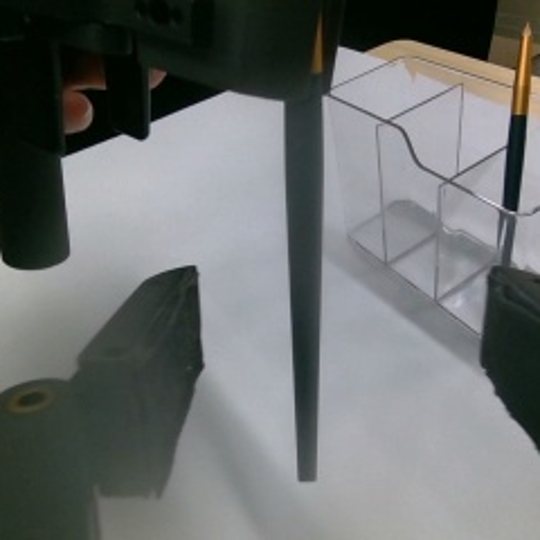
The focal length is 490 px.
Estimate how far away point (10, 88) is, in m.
0.128
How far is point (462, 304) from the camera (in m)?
0.250
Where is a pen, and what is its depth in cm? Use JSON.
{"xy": [520, 79], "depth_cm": 21.9}
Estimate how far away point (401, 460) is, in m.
0.212
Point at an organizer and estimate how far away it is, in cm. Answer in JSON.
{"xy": [419, 115], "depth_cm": 24.9}
